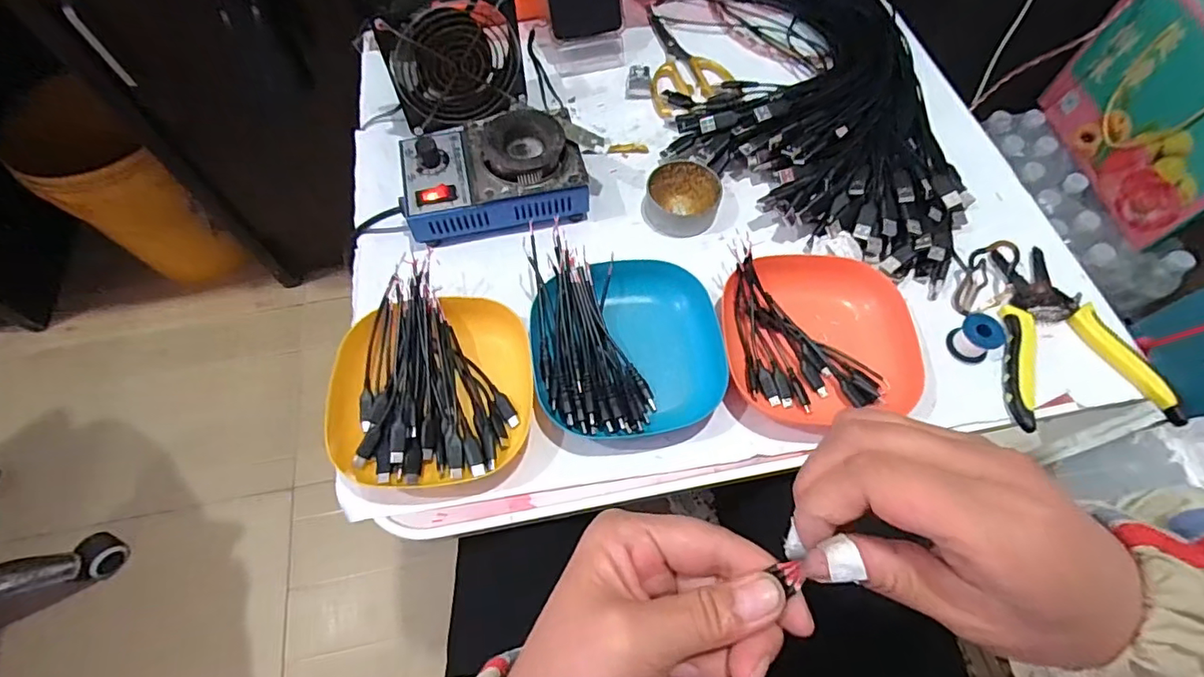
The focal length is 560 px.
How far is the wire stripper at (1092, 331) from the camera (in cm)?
43.5
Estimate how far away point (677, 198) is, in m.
0.480
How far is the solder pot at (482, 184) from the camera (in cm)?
48.0
